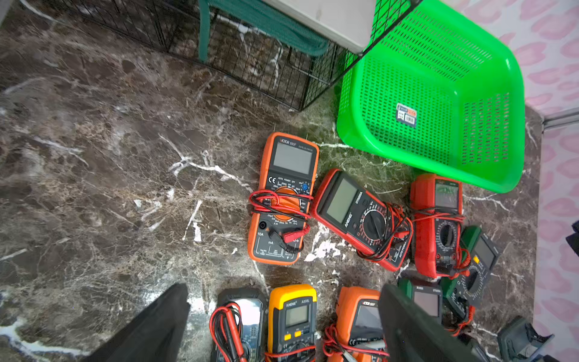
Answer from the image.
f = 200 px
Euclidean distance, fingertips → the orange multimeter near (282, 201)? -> approx. 7.2 inches
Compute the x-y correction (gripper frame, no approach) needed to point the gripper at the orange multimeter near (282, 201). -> left by 0.1 inches; down by 2.4 inches
